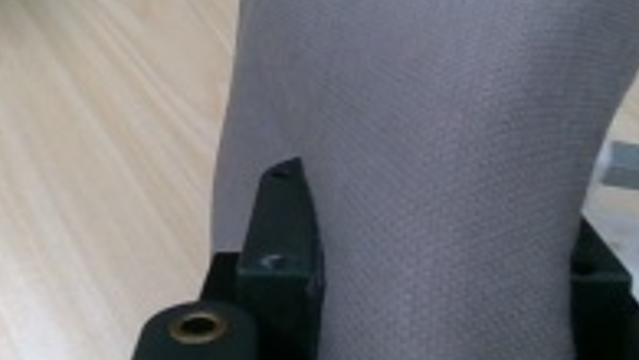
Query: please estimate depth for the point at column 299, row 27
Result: 0.096 m
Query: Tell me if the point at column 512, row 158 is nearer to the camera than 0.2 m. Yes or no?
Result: Yes
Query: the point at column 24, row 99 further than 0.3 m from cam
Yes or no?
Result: Yes
